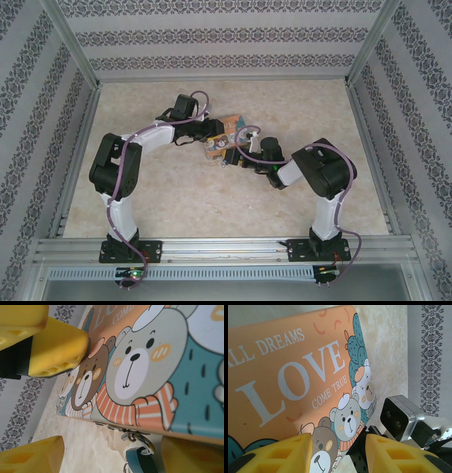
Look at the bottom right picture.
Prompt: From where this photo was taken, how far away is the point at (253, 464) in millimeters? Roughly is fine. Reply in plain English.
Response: Approximately 56 mm.

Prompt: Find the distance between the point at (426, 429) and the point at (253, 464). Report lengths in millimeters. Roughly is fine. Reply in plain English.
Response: approx 151 mm

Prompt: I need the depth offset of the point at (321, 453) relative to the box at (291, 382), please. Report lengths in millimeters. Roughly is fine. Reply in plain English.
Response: By about 24 mm.

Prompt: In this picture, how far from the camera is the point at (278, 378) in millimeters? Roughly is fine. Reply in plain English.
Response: 81 mm.

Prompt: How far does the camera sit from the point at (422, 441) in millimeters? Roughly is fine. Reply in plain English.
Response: 146 mm or so.

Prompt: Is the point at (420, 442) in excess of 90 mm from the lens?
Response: Yes.

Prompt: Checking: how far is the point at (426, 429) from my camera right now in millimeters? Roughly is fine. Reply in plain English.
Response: 139 mm, roughly.

